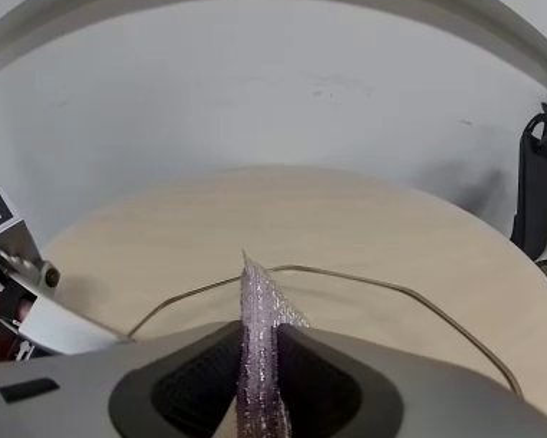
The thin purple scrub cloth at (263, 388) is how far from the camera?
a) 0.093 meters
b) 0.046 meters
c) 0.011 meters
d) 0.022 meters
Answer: a
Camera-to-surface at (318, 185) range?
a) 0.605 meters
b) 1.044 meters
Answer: a
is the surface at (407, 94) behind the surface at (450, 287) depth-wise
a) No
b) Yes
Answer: b
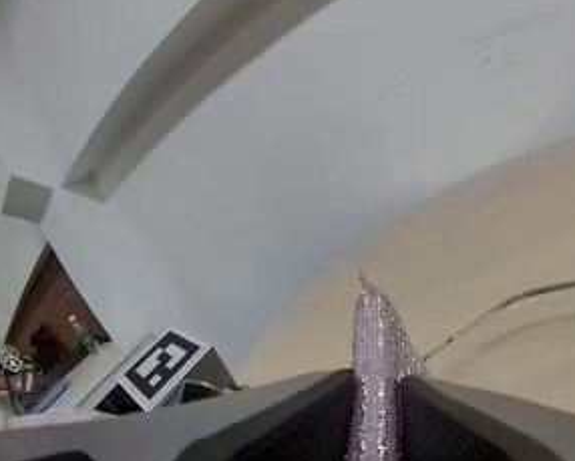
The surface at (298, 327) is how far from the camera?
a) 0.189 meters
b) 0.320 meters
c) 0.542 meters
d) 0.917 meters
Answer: c
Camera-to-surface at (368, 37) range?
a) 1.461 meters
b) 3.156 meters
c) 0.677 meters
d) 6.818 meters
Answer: c
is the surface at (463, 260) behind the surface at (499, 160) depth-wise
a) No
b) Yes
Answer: a
